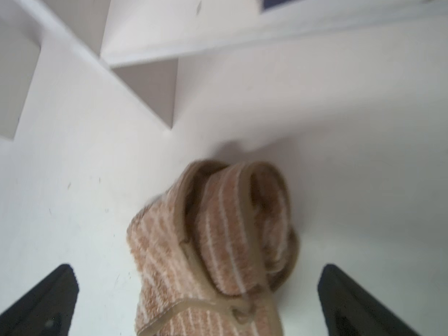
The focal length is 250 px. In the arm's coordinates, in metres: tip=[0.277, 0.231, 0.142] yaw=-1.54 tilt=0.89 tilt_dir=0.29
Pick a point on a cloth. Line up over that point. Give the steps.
Cloth: at (209, 254)
Where the gripper would land: (231, 265)
Offset right in the image: about -0.015 m
Offset up in the image: about 0.006 m
Image right, in the arm's axes = (cos(yaw), sin(yaw)) = (cos(-1.54), sin(-1.54)) = (0.031, -1.000)
Image up, in the arm's axes = (-sin(yaw), cos(yaw)) = (1.000, 0.031)
Move = offset right * image right + offset up * image up = -0.015 * (0.031, -1.000) + 0.006 * (1.000, 0.031) = (0.006, 0.015) m
Target = tip + move = (0.277, 0.231) + (0.006, 0.015) = (0.283, 0.246) m
Distance to move = sqrt(0.006^2 + 0.015^2) = 0.016 m
Lined up already (within 0.02 m)? 0.016 < 0.02, so yes
